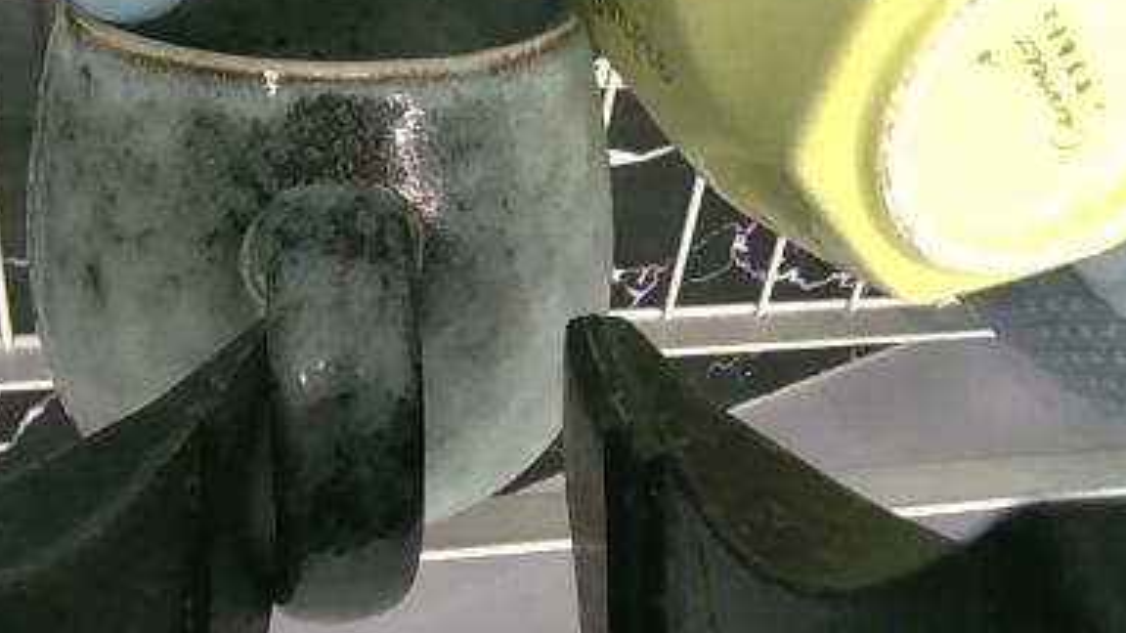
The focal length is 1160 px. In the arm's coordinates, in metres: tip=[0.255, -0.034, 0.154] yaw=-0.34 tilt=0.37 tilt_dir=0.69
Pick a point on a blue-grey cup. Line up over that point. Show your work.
Blue-grey cup: pixel (341, 153)
Spot straight below the gripper: (427, 304)
Offset right in the image ≈ -0.010 m
Offset up in the image ≈ 0.021 m
Image right, in the arm's axes = (cos(yaw), sin(yaw)) = (cos(-0.34), sin(-0.34)) = (0.943, -0.333)
Image up, in the arm's axes = (-sin(yaw), cos(yaw)) = (0.333, 0.943)
Move = offset right · image right + offset up · image up = -0.010 · (0.943, -0.333) + 0.021 · (0.333, 0.943) = (-0.002, 0.023) m
New position = tip + move = (0.255, -0.034) + (-0.002, 0.023) = (0.253, -0.011) m
Distance to move = √((-0.002)² + 0.023²) = 0.023 m
Already lined up (within 0.02 m)? 0.023 ≥ 0.02, so no
